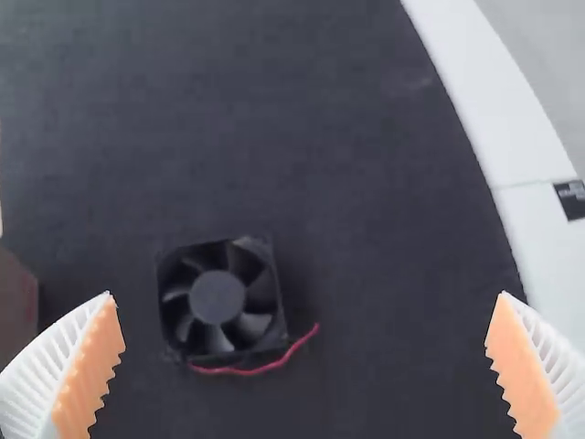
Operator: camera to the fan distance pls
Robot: About 0.361 metres.
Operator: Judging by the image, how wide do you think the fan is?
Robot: 0.090 metres or so.
